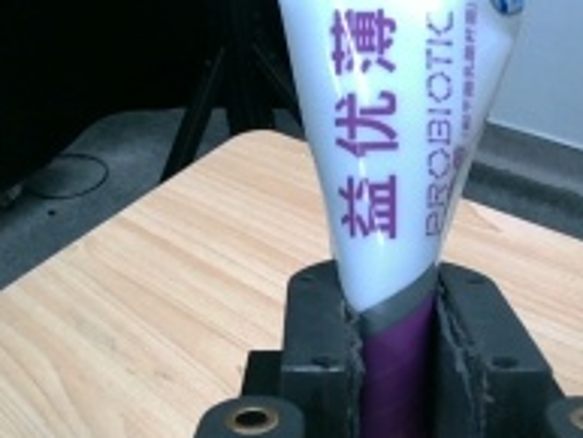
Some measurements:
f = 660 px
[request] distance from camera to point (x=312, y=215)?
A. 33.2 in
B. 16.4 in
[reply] B
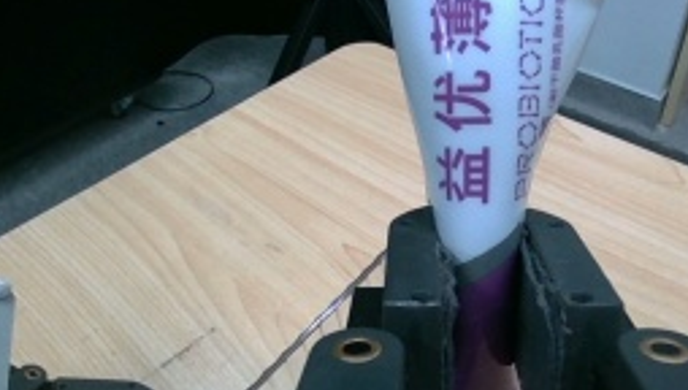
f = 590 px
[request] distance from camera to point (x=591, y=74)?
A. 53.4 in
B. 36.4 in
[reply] A
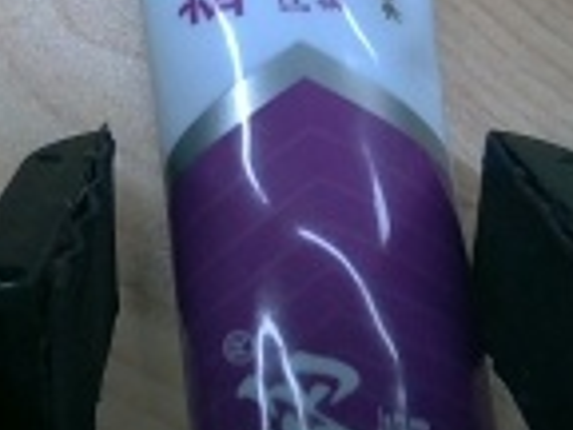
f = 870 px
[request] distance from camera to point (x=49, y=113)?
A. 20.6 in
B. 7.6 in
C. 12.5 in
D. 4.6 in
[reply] D
